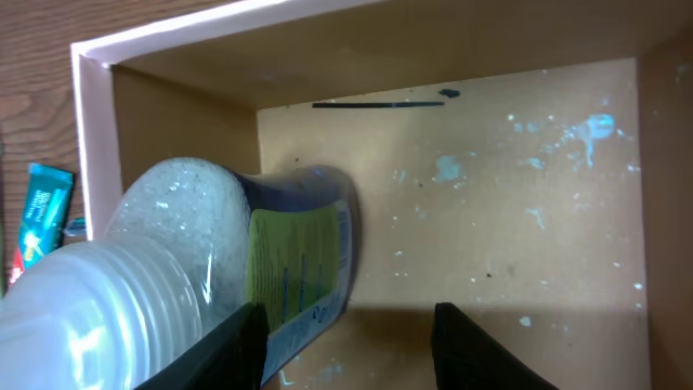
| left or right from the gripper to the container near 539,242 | right |
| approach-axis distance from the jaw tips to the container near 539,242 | 0.069m |
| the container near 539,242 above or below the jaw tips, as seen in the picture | above |
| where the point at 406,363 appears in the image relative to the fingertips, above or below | below |
